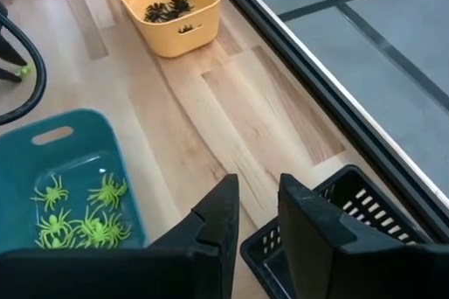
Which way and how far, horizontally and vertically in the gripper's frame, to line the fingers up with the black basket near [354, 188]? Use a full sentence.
The sideways and vertical offset from the gripper's axis to the black basket near [354, 188] is 83 millimeters to the right and 59 millimeters down.
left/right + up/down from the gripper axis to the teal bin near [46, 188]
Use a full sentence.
To line the gripper up with the teal bin near [46, 188] in its own frame, it should move 187 millimeters to the left and 77 millimeters down.
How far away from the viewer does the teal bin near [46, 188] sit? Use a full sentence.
Looking through the camera, the teal bin near [46, 188] is about 261 millimeters away.
